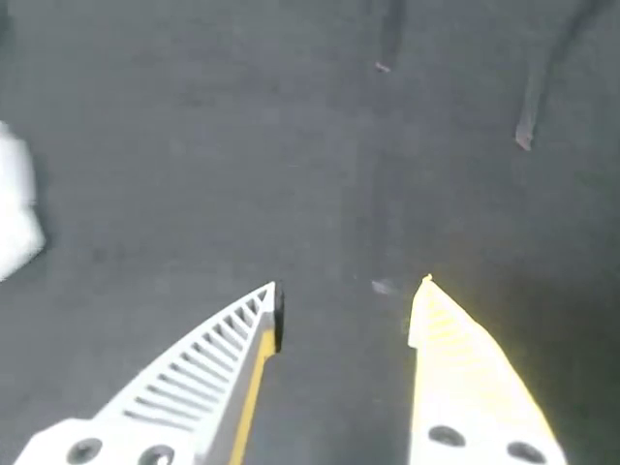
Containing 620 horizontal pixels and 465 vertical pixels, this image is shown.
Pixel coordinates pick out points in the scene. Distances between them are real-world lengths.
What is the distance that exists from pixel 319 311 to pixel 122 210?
0.395ft

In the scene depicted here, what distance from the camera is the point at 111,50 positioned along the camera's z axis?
26.6cm

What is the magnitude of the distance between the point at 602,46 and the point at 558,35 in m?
0.019

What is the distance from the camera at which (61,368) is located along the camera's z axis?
0.225 meters

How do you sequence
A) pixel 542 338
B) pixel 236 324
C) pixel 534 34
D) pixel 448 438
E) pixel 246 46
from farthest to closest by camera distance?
1. pixel 246 46
2. pixel 534 34
3. pixel 542 338
4. pixel 236 324
5. pixel 448 438

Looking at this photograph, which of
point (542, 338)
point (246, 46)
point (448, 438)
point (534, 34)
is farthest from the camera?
point (246, 46)

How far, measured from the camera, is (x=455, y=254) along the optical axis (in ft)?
0.640

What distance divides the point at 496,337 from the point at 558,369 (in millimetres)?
25

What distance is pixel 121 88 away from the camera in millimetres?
258

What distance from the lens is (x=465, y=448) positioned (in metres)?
0.072

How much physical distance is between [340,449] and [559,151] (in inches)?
6.32

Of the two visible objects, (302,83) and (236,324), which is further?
(302,83)

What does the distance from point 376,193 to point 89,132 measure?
0.169 metres

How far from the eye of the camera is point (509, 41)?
211 mm

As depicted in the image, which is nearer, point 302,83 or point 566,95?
point 566,95

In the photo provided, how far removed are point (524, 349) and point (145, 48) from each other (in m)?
0.252

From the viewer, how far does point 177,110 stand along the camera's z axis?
24.5 centimetres

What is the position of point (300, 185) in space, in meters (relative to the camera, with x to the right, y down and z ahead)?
(0.001, -0.021, 0.219)

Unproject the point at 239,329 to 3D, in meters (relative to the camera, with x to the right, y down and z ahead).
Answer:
(-0.015, 0.025, 0.109)

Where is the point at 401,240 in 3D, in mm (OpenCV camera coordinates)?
(47, 6, 202)

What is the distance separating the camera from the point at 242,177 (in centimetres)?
22.7

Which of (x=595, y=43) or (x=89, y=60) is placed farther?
(x=89, y=60)

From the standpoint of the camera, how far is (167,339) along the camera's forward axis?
21.6 cm
